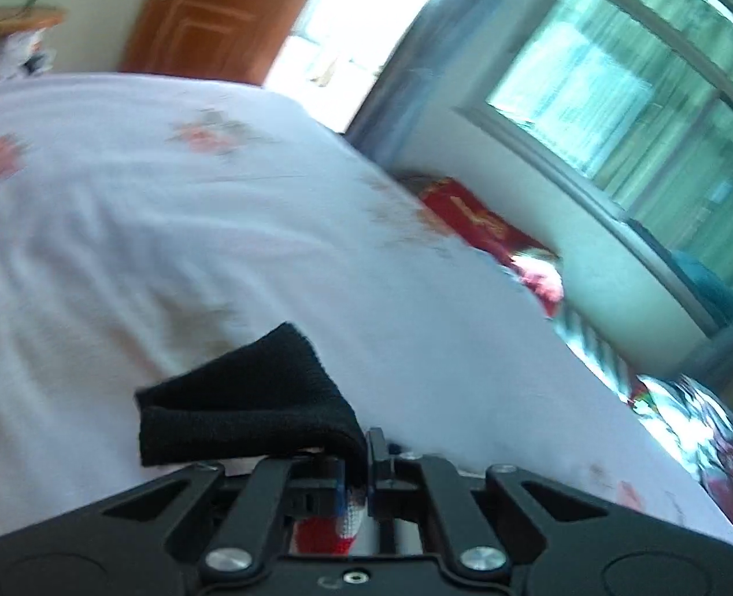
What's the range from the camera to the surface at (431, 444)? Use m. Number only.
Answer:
0.27
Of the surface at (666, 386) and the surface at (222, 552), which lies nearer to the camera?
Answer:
surface at (222, 552)
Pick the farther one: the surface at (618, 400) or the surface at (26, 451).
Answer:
surface at (618, 400)
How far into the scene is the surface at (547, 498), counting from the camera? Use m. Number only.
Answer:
0.08
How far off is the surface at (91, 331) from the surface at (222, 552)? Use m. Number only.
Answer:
0.17
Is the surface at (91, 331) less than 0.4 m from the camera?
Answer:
yes
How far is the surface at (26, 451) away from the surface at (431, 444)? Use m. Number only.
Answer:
0.24
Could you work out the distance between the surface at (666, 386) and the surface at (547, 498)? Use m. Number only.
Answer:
1.64
